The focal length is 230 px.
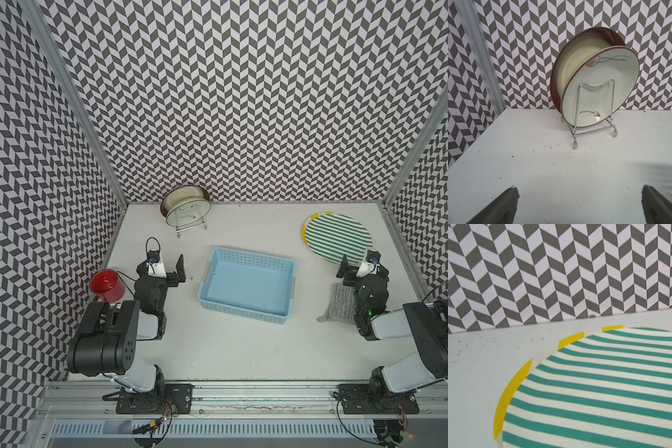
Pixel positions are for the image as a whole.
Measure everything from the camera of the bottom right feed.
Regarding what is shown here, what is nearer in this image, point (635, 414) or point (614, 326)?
point (635, 414)

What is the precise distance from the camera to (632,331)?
0.378 m

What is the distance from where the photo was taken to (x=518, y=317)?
0.489 metres

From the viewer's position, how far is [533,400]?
302mm

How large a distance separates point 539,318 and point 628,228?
232 mm

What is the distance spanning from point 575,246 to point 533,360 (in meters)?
0.193

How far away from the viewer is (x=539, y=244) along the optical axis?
419mm

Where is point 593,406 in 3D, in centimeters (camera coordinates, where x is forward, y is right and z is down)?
(26.7, 3.9, 7.7)

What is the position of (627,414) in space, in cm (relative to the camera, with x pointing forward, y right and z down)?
(24.5, 7.5, 8.3)

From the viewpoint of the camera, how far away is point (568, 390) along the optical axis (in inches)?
11.80

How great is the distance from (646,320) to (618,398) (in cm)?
19.0

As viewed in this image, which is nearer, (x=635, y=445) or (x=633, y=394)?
(x=635, y=445)

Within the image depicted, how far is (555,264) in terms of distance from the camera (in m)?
0.431

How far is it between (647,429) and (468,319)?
38.9 centimetres

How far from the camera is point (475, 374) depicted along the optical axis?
1.234 ft

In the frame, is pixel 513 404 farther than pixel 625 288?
No

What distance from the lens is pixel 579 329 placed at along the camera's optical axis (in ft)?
1.378
